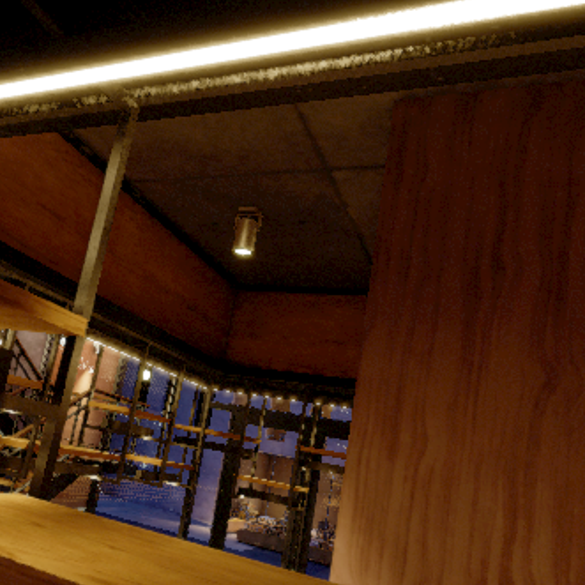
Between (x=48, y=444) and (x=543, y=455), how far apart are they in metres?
1.87

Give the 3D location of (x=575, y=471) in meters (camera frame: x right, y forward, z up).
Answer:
(1.01, 2.23, -0.66)

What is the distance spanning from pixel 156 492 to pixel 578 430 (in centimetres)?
2813

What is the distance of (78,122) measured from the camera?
5.17ft

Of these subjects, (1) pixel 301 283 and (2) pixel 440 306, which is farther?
(1) pixel 301 283

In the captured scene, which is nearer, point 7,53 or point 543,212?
point 7,53

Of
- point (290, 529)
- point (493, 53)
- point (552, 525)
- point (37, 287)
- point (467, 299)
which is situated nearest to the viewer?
point (493, 53)

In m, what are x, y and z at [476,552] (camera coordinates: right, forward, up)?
(0.68, 2.22, -0.99)

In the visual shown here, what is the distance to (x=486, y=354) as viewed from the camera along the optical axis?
2.46m

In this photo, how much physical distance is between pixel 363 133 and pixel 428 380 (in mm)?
1483

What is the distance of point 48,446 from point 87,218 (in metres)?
2.95

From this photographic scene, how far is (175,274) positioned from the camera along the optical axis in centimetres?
499

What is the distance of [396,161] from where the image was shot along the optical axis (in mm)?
2867

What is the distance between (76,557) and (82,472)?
3.97 metres

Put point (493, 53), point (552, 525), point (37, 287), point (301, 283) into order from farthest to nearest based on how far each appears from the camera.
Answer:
point (301, 283)
point (37, 287)
point (552, 525)
point (493, 53)

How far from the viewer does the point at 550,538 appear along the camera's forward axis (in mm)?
2178

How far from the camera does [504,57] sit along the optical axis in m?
1.16

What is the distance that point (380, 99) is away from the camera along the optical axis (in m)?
2.99

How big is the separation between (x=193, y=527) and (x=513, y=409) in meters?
23.2

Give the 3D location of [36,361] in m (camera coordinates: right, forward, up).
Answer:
(-5.39, 11.10, -1.45)

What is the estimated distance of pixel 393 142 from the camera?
9.54 feet

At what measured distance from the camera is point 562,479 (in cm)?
223

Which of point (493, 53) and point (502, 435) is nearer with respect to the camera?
point (493, 53)
